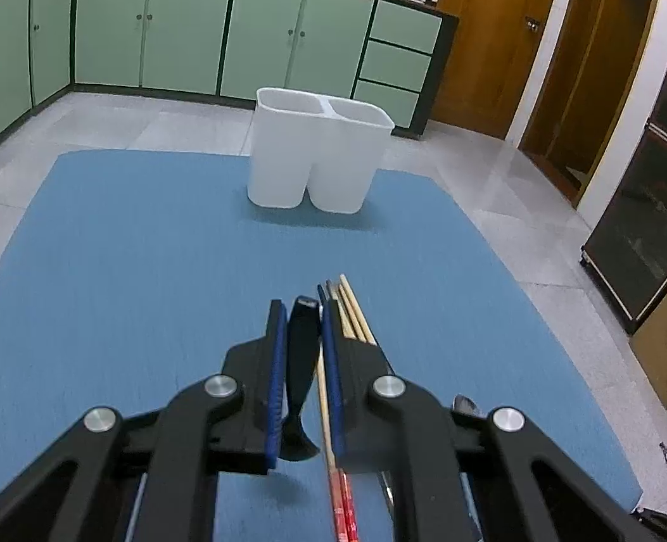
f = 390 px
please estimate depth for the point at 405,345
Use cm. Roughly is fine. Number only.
33
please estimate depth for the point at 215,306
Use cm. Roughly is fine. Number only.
31
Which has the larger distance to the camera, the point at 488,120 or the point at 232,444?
point at 488,120
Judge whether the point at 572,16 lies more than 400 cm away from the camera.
Nope
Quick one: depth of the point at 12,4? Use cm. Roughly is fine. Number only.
90
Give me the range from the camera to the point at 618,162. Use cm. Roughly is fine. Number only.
167
